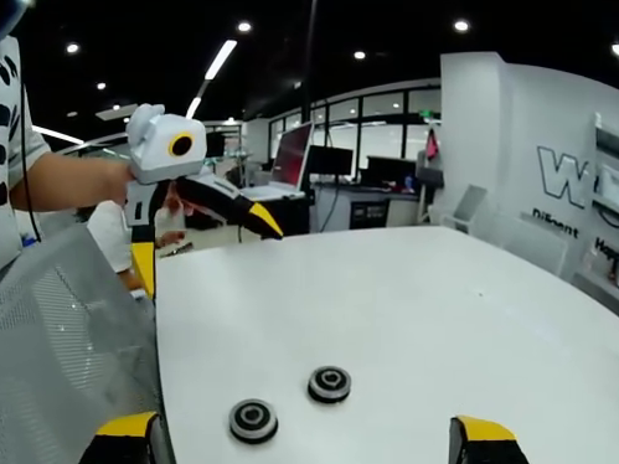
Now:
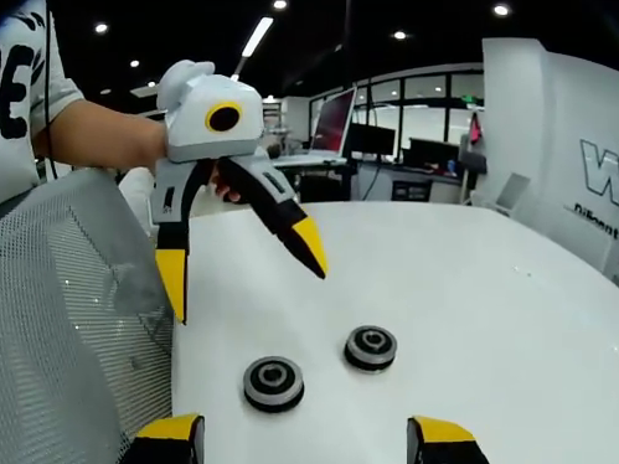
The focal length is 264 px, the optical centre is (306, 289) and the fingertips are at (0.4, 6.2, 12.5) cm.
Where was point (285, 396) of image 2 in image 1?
[263, 431]
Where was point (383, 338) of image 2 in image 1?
[339, 376]
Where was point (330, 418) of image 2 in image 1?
[301, 446]
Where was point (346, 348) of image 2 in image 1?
[309, 386]
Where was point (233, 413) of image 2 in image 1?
[221, 445]
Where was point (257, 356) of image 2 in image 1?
[238, 399]
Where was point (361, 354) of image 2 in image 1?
[321, 391]
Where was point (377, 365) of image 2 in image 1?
[336, 399]
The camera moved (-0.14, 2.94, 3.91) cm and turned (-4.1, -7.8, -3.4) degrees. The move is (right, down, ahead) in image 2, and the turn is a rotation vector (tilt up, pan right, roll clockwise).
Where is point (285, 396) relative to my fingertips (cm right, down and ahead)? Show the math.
In image 1: (263, 431)
Lens distortion: too large to triangulate
Depth ≈ 16.3 cm
Right of the camera ≈ -1.4 cm
Down from the camera ≈ 7.0 cm
Offset = (right, down, depth) - fingertips = (-1.4, 7.0, 16.3) - (0.4, 6.2, 12.5) = (-1.8, 0.8, 3.8) cm
Between the fingers? no
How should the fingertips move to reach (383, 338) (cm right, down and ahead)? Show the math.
In image 1: (339, 376)
Lens distortion: too large to triangulate
Depth ≈ 21.0 cm
Right of the camera ≈ 6.4 cm
Down from the camera ≈ 4.0 cm
Offset = (right, down, depth) - fingertips = (6.4, 4.0, 21.0) - (0.4, 6.2, 12.5) = (6.0, -2.2, 8.5) cm
Between the fingers? no
